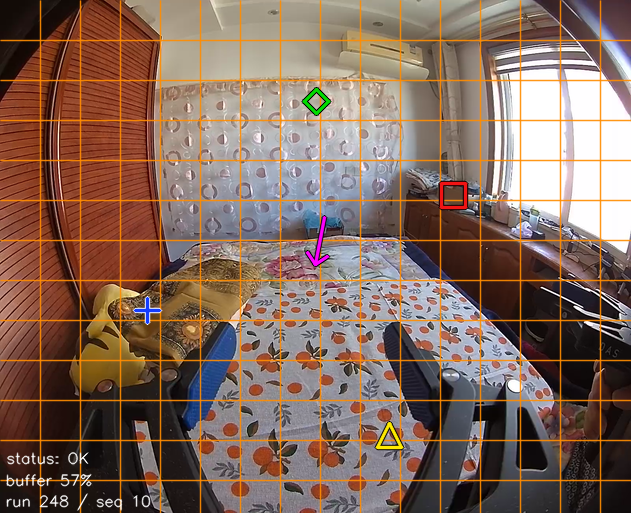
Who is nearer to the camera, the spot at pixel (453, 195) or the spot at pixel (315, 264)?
the spot at pixel (315, 264)
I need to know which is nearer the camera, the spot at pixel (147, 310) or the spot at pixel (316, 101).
the spot at pixel (147, 310)
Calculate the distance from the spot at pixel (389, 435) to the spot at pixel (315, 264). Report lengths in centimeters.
about 104.8 centimeters
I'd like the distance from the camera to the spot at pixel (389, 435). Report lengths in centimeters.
about 23.3 centimeters
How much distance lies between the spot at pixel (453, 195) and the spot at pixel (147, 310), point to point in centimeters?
about 203.7 centimeters
